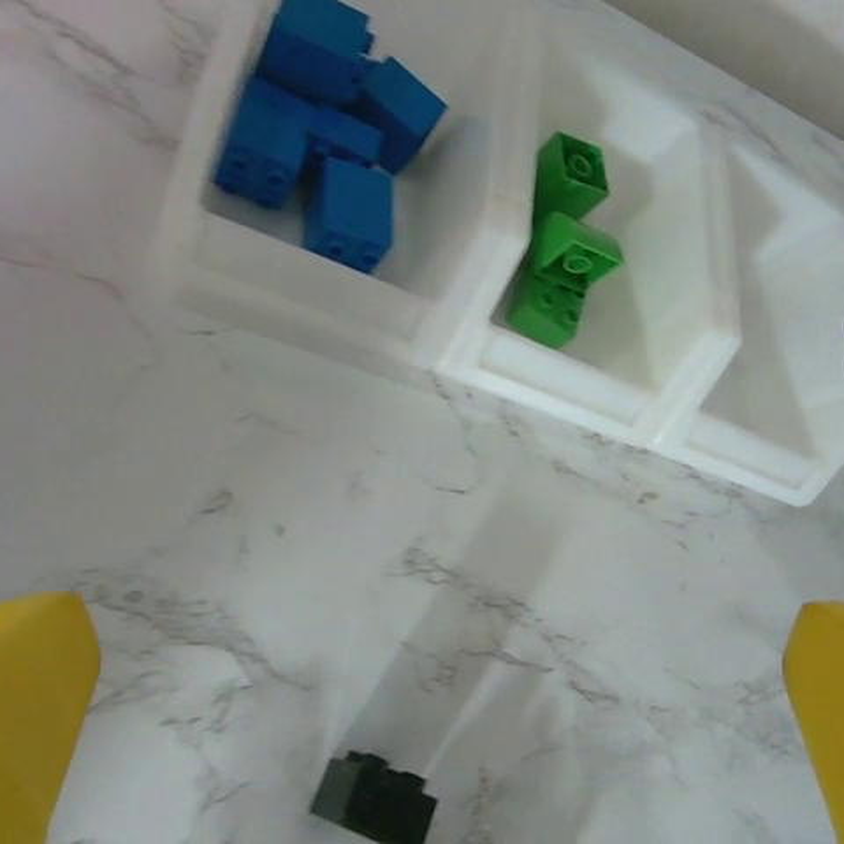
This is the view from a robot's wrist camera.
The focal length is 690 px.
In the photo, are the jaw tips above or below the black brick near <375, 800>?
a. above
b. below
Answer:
a.
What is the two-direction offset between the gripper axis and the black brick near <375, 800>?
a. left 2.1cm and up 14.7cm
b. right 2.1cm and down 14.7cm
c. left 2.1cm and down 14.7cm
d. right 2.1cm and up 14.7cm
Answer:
c.
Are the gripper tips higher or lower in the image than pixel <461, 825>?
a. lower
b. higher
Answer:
b.
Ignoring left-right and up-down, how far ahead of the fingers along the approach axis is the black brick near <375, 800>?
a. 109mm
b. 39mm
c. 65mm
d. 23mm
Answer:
c.
